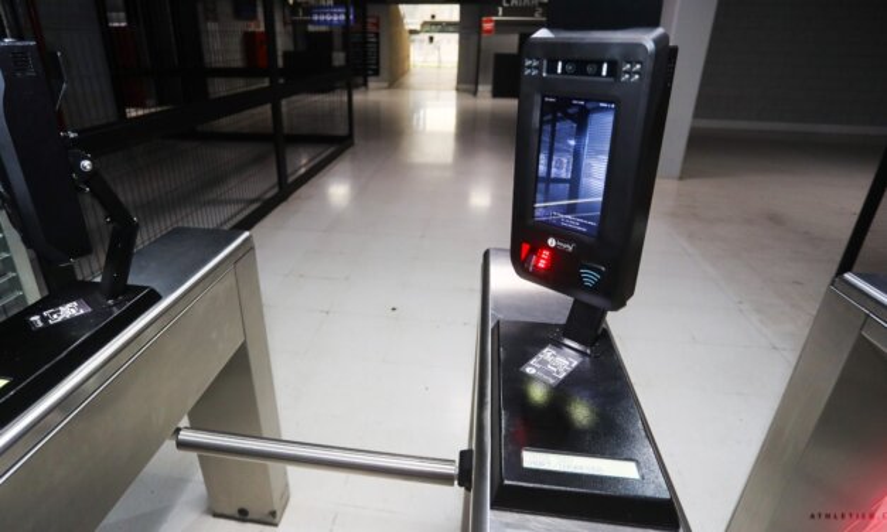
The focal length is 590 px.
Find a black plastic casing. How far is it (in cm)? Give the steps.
Location: (621, 162)
Edge pixels: (579, 297), (610, 31)
Size in the image = √((610 − 579)² + (297 − 31)²) = 268 px
True size ≈ 25.0 cm
Depth = focal length × true size ÷ size in the image = 590 × 25.0 ÷ 268 = 55.0 cm
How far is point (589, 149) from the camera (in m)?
0.56
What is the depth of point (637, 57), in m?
0.52
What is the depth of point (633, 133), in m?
0.53
